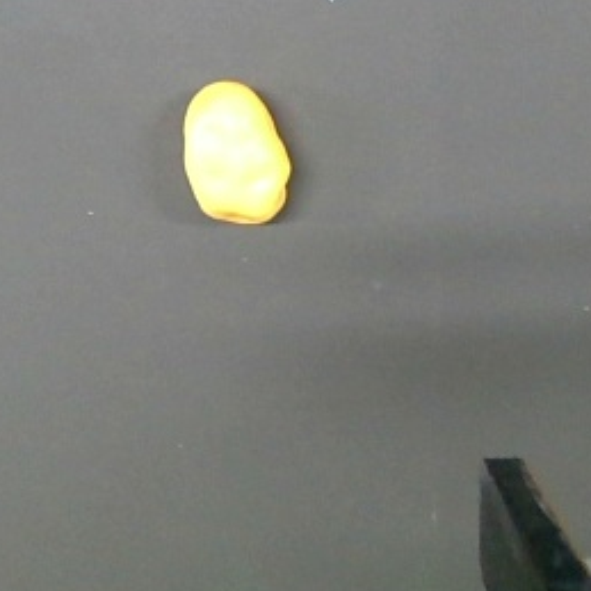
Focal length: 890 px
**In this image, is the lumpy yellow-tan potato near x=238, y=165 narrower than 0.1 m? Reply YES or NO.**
YES

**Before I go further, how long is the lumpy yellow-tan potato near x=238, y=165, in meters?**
0.090 m

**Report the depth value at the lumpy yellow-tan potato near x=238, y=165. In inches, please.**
22.0 in

